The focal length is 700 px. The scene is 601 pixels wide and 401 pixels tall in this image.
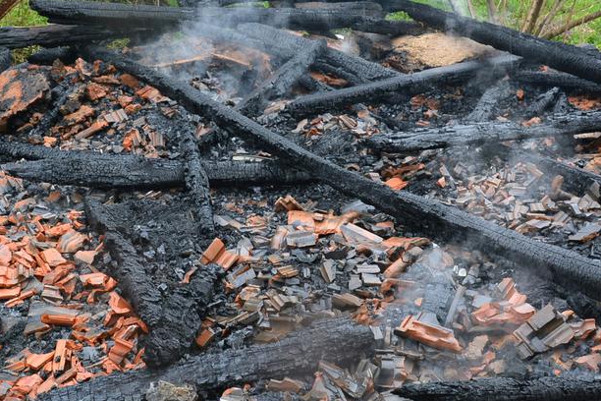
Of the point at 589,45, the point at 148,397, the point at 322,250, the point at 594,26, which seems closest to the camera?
the point at 148,397

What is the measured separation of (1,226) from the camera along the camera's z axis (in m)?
4.19

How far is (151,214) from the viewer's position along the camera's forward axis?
429cm

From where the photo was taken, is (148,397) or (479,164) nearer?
(148,397)

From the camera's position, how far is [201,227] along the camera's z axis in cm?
415

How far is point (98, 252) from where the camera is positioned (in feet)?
13.0

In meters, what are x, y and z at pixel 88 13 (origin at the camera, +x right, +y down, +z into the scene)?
(-1.82, -1.61, 5.88)

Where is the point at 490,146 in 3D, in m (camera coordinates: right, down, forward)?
(1.31, -0.37, 4.98)

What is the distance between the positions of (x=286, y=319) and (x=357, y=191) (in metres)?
1.25

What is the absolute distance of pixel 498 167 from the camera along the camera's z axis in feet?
16.0

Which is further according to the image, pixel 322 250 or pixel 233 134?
pixel 233 134

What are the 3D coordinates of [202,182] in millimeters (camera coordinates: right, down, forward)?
(-631, -117, 4460)

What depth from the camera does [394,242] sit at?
13.4ft

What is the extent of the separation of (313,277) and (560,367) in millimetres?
1270

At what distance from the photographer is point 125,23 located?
20.0 feet

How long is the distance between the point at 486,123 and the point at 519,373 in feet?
7.78

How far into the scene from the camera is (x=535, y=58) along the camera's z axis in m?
5.71

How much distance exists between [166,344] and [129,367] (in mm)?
256

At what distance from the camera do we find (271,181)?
4.68m

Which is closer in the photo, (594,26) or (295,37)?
(295,37)

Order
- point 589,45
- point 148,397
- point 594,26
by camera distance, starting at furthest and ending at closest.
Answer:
point 594,26
point 589,45
point 148,397

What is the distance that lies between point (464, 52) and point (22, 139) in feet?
12.8

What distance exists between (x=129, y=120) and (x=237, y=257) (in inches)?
74.5
